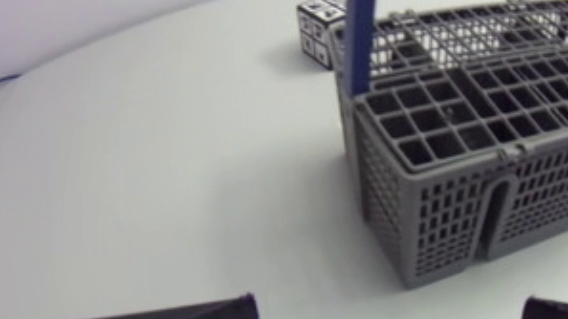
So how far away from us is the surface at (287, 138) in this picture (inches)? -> 15.7 in
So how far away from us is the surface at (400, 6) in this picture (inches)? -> 21.6 in
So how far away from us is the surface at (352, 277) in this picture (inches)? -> 11.3 in
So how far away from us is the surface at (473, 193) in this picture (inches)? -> 8.3 in
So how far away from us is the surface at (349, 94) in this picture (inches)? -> 9.2 in
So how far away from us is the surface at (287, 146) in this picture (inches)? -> 15.5 in
